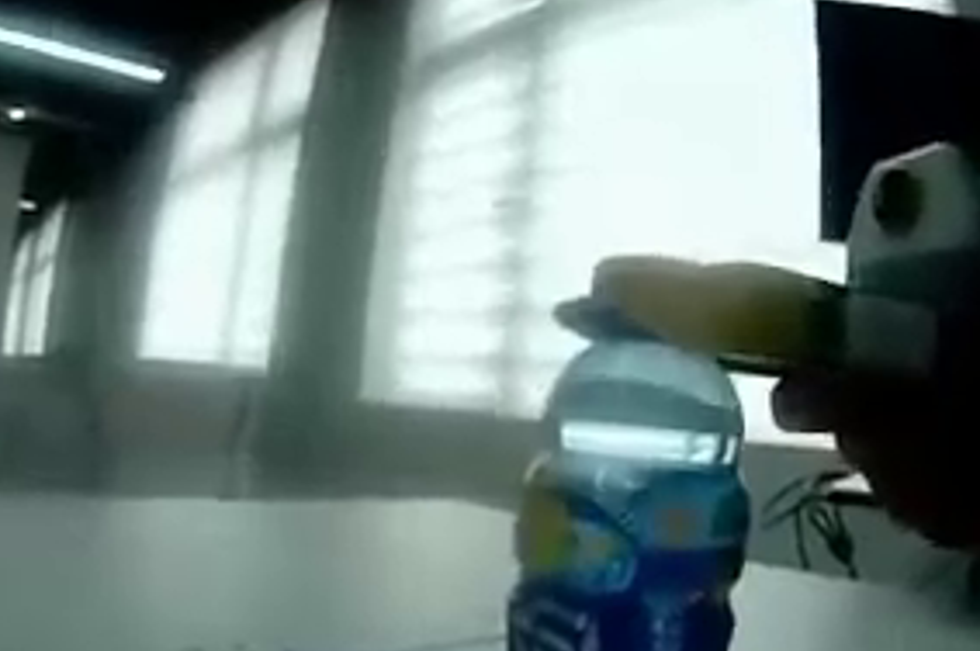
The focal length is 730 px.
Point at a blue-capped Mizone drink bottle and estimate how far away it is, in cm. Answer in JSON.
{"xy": [638, 503], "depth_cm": 19.2}
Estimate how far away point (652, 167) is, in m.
1.700
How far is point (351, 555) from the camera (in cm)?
79.1
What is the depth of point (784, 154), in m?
1.456
